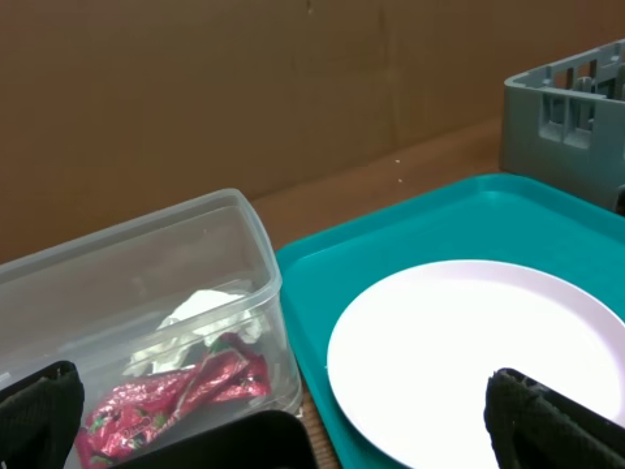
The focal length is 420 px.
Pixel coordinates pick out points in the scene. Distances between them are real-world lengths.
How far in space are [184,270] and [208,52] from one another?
28.9cm

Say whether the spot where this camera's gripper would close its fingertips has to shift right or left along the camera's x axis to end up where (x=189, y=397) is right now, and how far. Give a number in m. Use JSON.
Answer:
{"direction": "left", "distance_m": 0.079}

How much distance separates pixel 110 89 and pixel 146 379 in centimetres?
37.9

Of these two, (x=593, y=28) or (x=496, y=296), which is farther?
(x=593, y=28)

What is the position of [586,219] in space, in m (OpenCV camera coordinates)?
(0.250, -0.014, 0.400)

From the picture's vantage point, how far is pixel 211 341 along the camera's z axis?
0.961ft

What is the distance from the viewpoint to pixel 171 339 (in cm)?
26.1

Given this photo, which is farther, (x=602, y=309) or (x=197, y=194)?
(x=197, y=194)

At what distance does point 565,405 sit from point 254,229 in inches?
10.12

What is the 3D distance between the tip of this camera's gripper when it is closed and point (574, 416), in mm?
55

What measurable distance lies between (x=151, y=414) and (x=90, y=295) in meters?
0.16

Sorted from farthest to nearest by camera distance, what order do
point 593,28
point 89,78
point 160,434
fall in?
point 593,28 → point 89,78 → point 160,434

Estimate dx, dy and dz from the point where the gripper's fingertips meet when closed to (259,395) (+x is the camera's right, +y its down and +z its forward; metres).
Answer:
(-0.031, 0.081, 0.205)

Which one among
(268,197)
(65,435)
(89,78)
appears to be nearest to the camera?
(65,435)

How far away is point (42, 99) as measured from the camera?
48.9cm

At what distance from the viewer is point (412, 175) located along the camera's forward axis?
0.58 metres

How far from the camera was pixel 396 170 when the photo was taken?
605 mm

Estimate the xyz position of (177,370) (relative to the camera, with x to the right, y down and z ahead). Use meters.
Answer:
(-0.096, 0.097, 0.295)

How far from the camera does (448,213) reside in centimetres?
47.1

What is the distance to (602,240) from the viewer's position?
37.6cm

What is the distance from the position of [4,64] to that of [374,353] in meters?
0.51

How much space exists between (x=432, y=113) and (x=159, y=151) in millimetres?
409

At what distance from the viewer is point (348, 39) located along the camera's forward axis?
1.873ft

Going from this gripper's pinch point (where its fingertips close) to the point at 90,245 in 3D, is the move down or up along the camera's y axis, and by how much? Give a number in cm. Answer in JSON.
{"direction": "up", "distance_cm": 2.4}

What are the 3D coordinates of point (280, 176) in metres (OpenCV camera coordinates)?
(-0.048, -0.086, 0.625)

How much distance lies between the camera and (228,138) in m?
0.58
